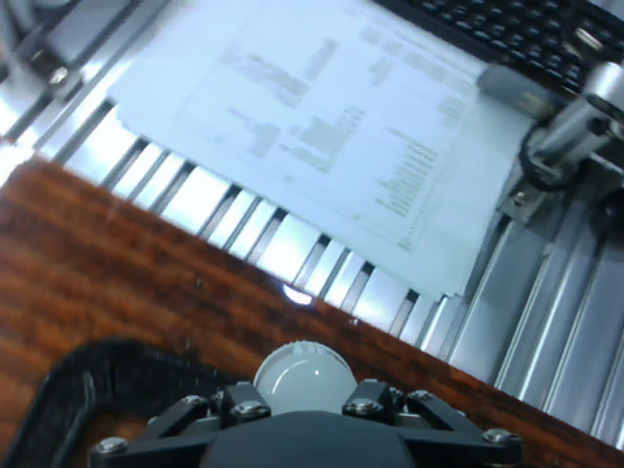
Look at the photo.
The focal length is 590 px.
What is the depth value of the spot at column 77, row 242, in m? 0.420 meters.
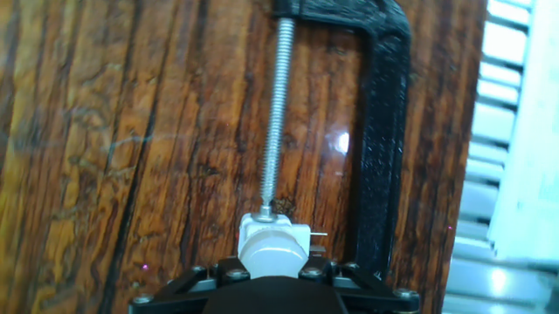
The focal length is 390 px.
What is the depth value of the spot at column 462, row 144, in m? 0.400 meters.
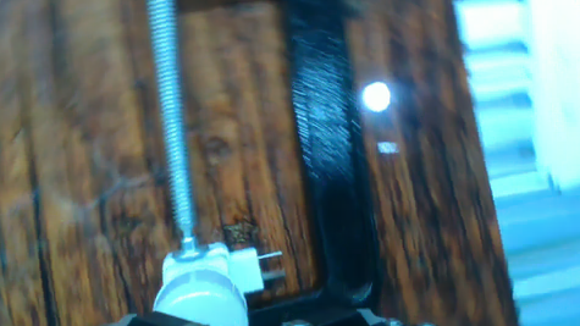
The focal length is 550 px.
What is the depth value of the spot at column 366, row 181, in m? 0.379 meters.
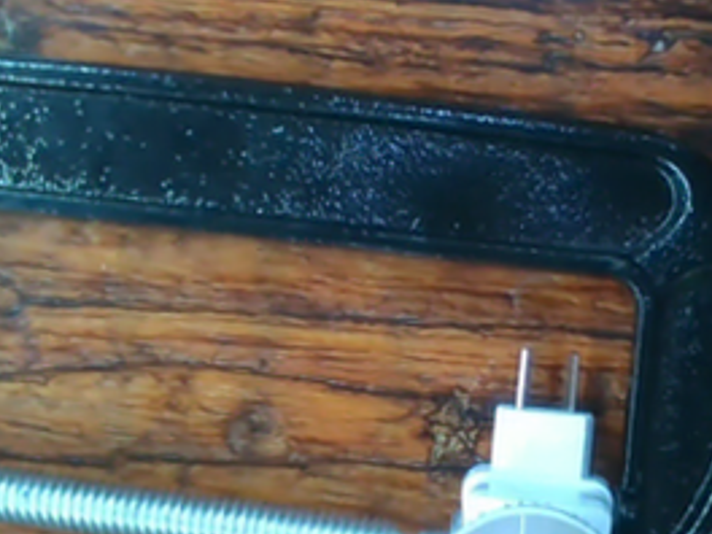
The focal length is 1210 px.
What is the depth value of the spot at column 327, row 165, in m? 0.353 meters.
